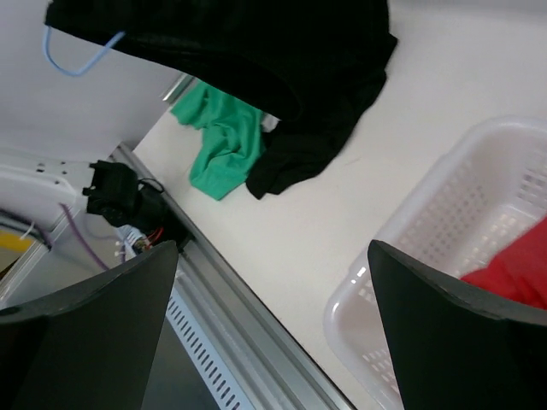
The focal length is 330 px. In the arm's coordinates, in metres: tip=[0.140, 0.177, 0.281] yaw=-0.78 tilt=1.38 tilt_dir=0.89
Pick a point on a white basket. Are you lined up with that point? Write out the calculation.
White basket: at (483, 194)
Spot straight below the gripper: (390, 325)
Error right in the image ≈ 0.117 m
Error up in the image ≈ 0.113 m
Image right, in the arm's axes = (cos(yaw), sin(yaw)) = (cos(-0.78), sin(-0.78)) = (0.711, -0.703)
Image up, in the arm's axes = (-sin(yaw), cos(yaw)) = (0.703, 0.711)
Move = error right * image right + error up * image up = 0.117 * (0.711, -0.703) + 0.113 * (0.703, 0.711) = (0.163, -0.002) m
Goal = tip + move = (0.140, 0.177) + (0.163, -0.002) = (0.303, 0.175) m
Distance to move = sqrt(0.163^2 + (-0.002)^2) = 0.163 m
Lined up (within 0.02 m)? 0.163 >= 0.02, so no
